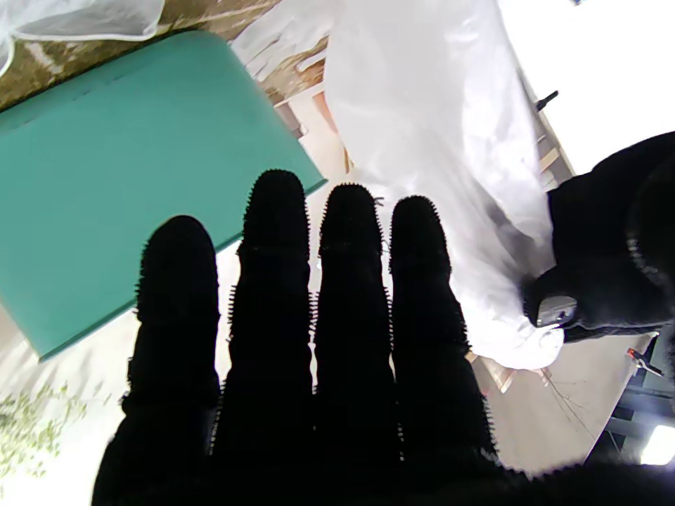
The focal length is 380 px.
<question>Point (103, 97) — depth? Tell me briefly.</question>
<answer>Close to 10.1 inches.</answer>
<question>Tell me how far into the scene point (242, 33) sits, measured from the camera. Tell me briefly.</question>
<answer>About 13.2 inches from the camera.</answer>
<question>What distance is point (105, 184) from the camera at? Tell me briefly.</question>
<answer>10.0 inches or so.</answer>
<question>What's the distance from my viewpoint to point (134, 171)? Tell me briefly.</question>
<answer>Roughly 10.2 inches from the viewpoint.</answer>
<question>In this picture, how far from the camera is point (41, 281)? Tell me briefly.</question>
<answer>Looks like 9.8 inches.</answer>
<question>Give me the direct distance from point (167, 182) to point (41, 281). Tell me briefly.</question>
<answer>Just about 3.9 inches.</answer>
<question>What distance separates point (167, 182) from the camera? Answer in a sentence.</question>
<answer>It's 10.4 inches away.</answer>
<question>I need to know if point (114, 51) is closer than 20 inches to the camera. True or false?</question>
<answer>True</answer>
